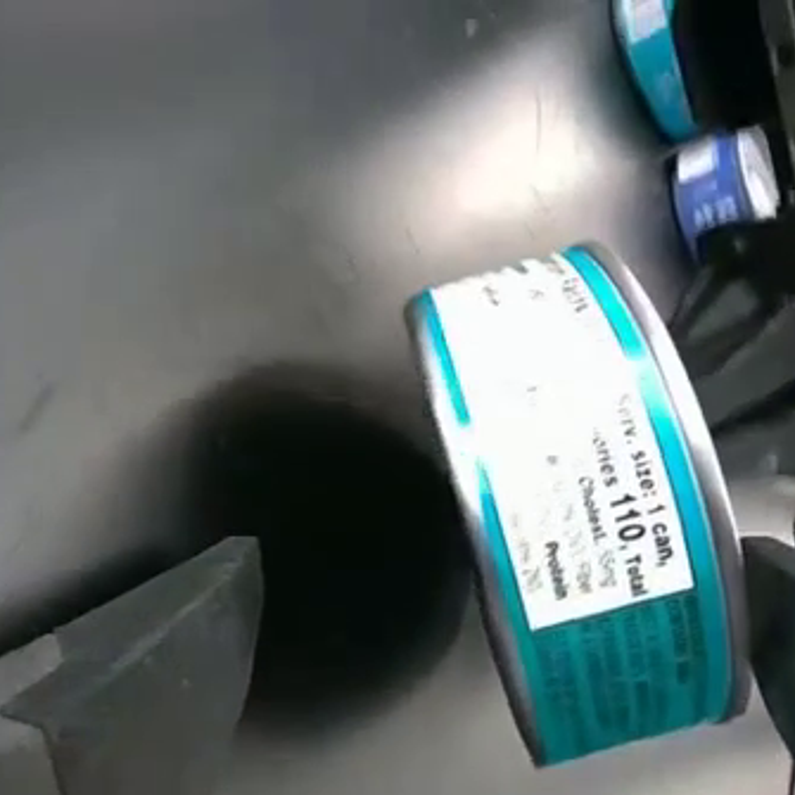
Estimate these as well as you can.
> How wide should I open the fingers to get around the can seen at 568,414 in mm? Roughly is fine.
33 millimetres
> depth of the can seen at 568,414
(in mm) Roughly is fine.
102 millimetres
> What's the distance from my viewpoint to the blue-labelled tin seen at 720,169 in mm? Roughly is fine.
340 millimetres
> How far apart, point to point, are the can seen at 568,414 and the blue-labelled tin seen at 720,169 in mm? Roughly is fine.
286 millimetres
